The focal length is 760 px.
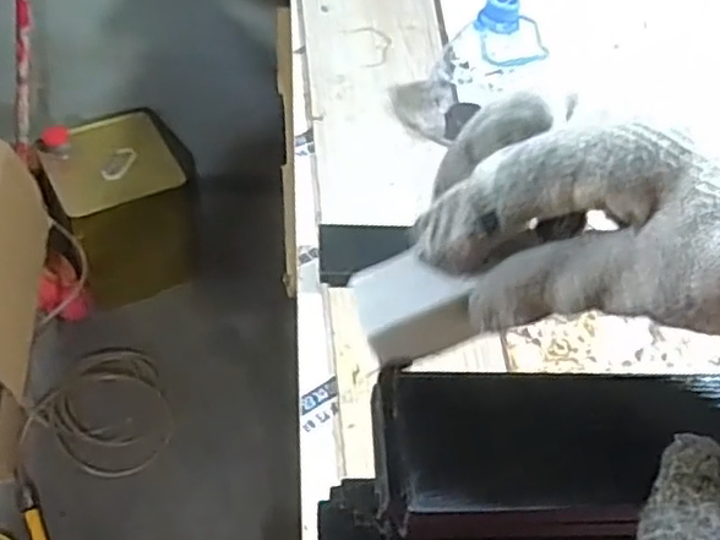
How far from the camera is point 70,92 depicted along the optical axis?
67.99 inches

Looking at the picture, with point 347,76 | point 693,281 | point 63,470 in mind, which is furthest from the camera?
point 63,470

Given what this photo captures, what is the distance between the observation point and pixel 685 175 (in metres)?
0.21

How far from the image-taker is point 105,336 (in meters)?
1.72

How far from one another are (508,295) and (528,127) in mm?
54

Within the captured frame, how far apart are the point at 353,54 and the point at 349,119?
11.1cm

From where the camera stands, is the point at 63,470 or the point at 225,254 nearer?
the point at 63,470

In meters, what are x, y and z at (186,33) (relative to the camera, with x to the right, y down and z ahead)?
(-0.354, -0.479, 1.624)

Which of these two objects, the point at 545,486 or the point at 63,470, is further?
the point at 63,470

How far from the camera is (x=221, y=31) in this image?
1613mm

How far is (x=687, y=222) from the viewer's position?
209mm

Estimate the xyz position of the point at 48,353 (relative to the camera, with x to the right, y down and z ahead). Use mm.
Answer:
(-670, 183, 1653)

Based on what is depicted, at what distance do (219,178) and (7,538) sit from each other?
2.855 feet

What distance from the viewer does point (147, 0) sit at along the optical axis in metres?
1.59

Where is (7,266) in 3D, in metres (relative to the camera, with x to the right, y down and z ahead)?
(-0.585, -0.003, 1.291)

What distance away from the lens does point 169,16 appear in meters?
1.60

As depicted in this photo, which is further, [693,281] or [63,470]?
[63,470]

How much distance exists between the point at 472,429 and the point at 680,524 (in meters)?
0.20

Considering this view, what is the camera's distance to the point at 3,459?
140.8cm

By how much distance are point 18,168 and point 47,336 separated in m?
0.43

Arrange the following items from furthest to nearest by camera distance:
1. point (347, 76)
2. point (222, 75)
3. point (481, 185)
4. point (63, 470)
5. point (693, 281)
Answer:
point (222, 75) > point (63, 470) > point (347, 76) > point (481, 185) > point (693, 281)

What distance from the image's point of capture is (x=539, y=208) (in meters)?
0.23

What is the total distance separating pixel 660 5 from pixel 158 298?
1.22m
